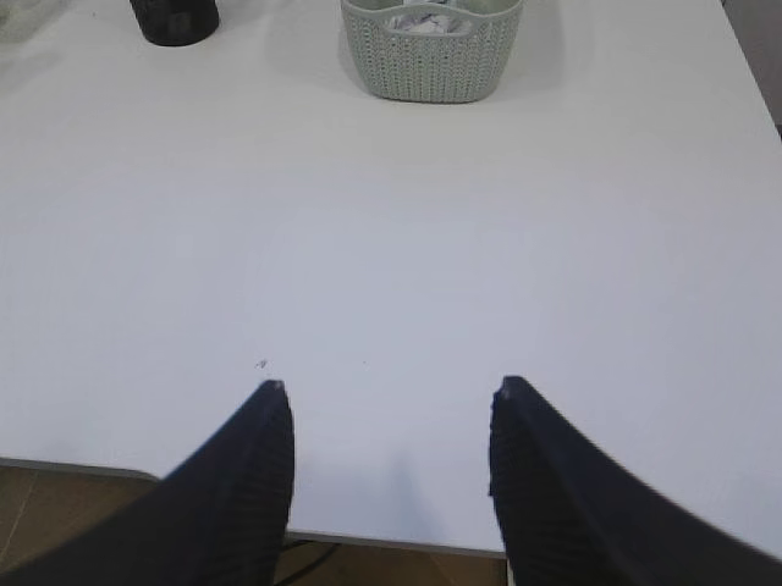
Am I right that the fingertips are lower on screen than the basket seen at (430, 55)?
yes

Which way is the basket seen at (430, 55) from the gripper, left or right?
right

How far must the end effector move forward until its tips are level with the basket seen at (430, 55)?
41.3 centimeters

